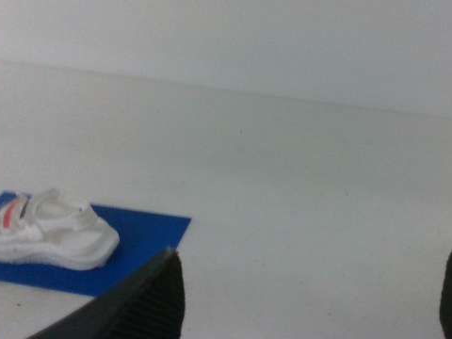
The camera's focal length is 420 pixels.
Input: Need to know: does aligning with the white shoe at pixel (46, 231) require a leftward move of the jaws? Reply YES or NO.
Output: YES
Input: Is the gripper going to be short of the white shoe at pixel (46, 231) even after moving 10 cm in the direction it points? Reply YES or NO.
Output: YES
